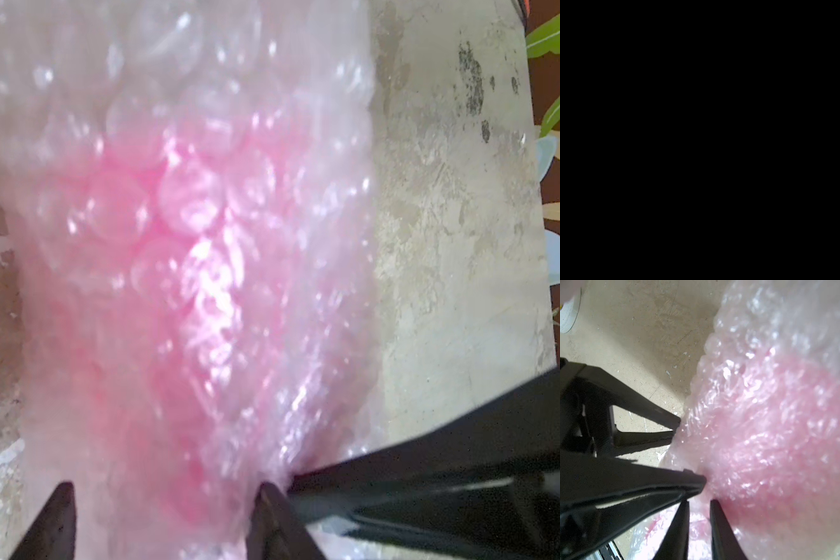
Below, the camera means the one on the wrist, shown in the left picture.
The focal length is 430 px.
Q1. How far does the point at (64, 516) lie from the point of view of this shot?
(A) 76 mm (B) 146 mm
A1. (A) 76 mm

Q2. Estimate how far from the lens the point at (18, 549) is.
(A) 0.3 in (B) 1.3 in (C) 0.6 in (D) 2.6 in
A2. (D) 2.6 in

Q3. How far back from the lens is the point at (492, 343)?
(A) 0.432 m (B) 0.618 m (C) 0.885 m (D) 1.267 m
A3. (A) 0.432 m

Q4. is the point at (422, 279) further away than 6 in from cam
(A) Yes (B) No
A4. (A) Yes

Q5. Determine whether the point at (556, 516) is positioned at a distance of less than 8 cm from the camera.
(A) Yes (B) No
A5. (B) No

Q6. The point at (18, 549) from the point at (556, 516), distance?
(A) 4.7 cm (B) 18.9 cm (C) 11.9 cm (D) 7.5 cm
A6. (C) 11.9 cm

